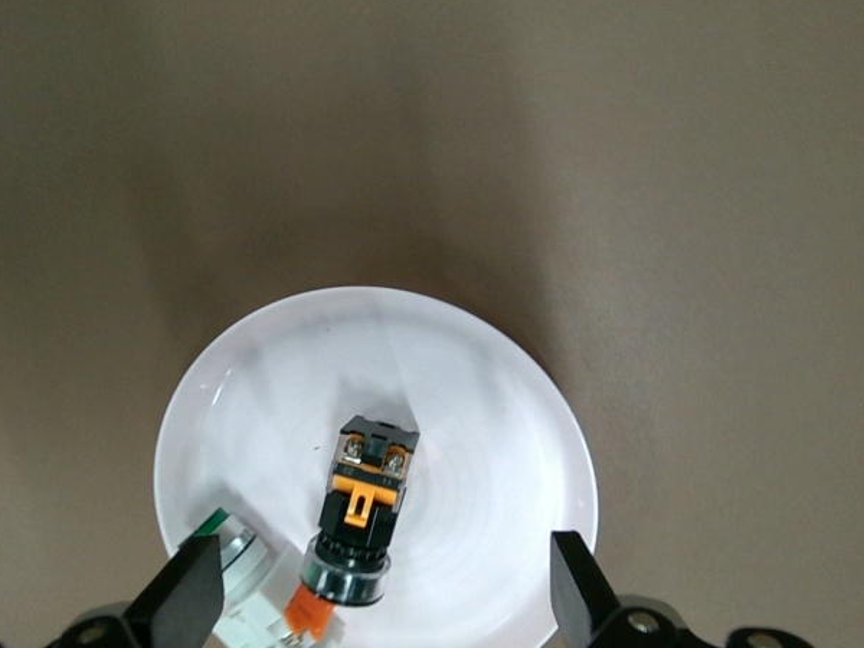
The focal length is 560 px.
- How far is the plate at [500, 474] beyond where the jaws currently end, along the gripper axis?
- 0.068 meters more.
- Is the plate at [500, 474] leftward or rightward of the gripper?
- Right!
